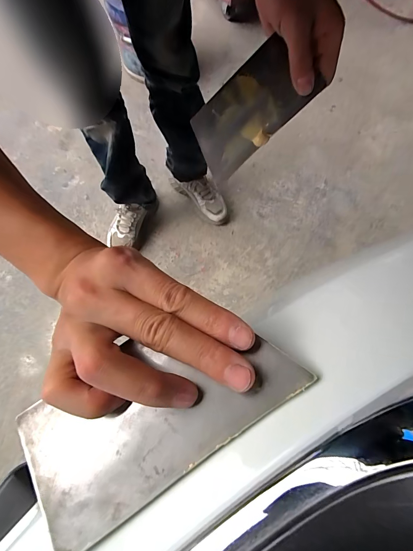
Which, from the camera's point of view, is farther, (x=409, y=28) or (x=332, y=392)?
(x=409, y=28)

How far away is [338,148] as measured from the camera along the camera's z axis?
44.64 inches

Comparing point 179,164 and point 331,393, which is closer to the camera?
point 331,393

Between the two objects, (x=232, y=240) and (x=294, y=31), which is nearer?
(x=294, y=31)

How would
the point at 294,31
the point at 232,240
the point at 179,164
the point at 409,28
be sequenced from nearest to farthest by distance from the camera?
1. the point at 294,31
2. the point at 179,164
3. the point at 232,240
4. the point at 409,28

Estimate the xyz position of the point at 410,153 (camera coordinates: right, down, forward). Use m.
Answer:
(0.765, -0.459, 1.131)

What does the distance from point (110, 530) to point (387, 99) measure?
4.966 ft

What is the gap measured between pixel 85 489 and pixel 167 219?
0.928 meters

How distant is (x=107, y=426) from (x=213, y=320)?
7.9 centimetres

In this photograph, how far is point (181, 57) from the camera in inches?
25.70

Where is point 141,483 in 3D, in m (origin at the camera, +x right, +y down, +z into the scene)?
(-0.031, 0.098, 0.143)

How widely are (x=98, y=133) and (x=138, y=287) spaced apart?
695 millimetres

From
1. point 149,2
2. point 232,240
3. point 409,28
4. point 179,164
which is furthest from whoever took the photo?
point 409,28

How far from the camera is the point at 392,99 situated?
3.860 ft

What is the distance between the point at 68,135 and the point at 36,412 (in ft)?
3.900

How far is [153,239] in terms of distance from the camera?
39.17 inches

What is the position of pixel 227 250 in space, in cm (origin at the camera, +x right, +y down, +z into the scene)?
(7.0, -8.1, 99.6)

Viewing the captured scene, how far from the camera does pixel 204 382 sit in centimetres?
15.5

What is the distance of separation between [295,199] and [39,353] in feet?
3.125

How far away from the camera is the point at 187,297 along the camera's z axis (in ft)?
0.521

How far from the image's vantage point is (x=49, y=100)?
1.087 metres

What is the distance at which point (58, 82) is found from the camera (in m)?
1.032

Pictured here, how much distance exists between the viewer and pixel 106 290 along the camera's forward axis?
0.529ft
